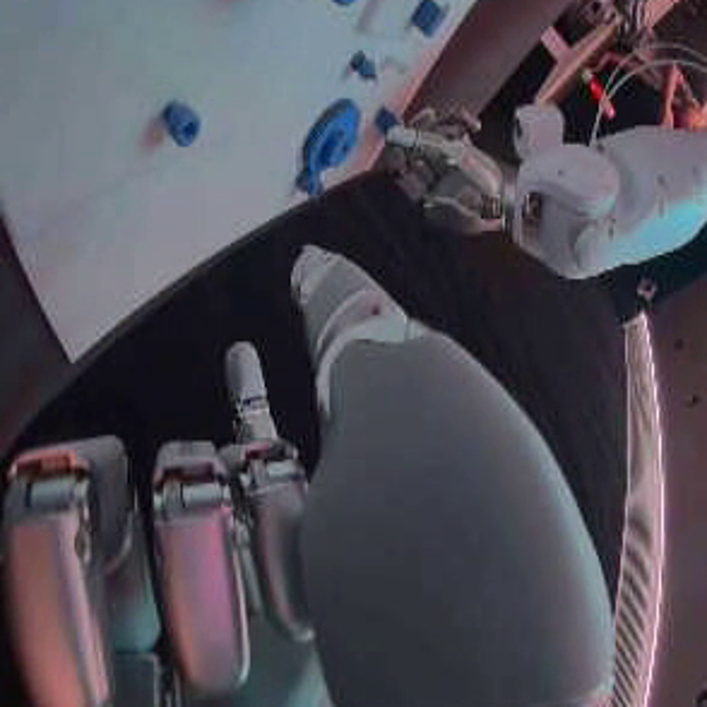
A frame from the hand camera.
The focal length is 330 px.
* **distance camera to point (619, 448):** 144.7 centimetres
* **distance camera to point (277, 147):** 22.7 centimetres
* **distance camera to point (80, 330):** 16.7 centimetres
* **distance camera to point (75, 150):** 8.9 centimetres
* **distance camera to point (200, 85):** 12.3 centimetres
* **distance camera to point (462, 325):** 99.8 centimetres
